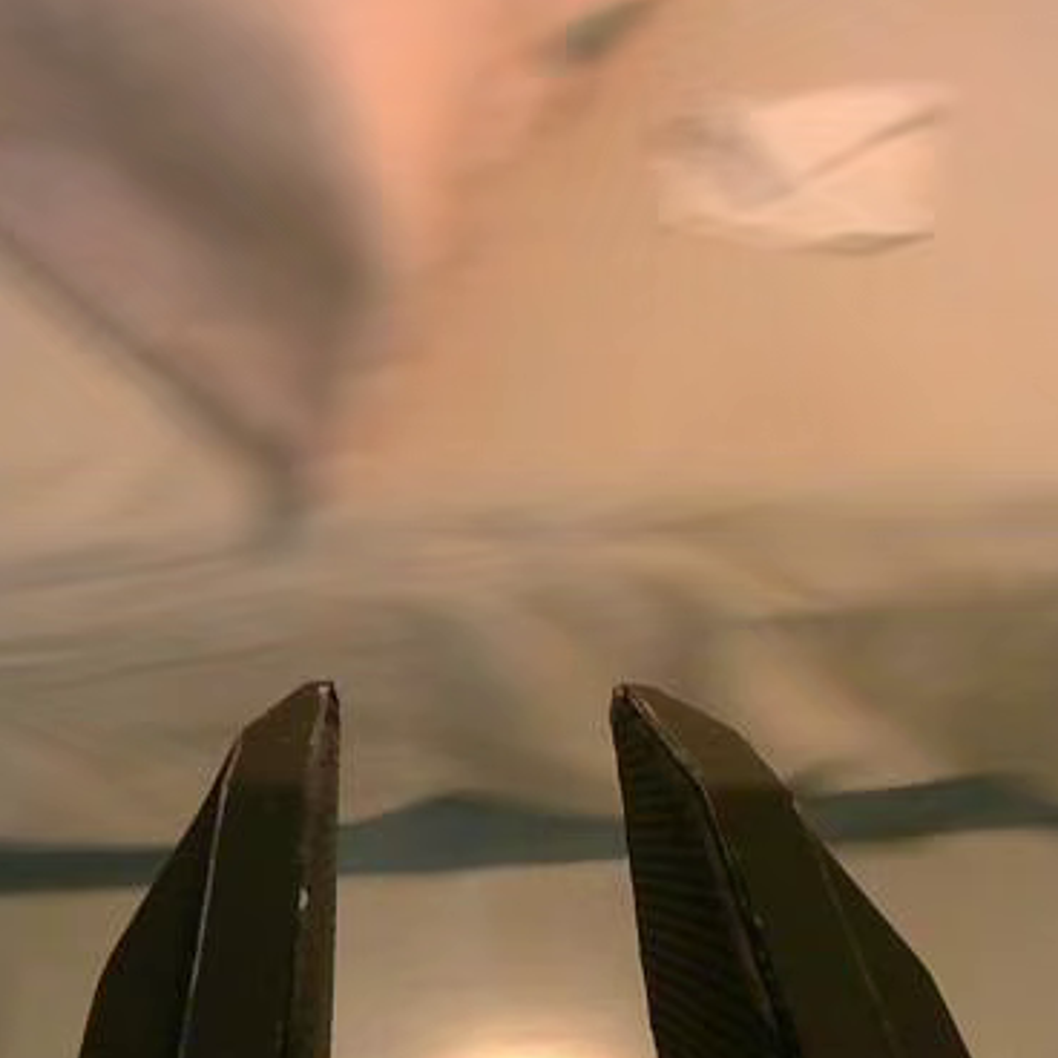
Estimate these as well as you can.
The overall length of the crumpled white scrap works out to 11.2 cm.
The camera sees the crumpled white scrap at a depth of 44.4 cm.
